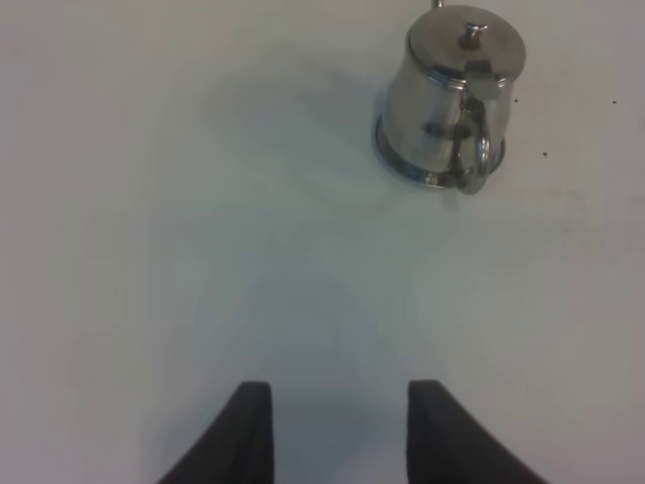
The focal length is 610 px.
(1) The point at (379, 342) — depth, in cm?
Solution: 36.0 centimetres.
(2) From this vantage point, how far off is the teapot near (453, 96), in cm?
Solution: 36.0 centimetres.
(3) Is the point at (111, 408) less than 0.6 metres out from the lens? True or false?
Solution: True.
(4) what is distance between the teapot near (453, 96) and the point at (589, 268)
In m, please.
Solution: 0.143 metres.
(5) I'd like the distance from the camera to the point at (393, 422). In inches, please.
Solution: 13.2 inches.
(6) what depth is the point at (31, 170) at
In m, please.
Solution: 0.411 metres.
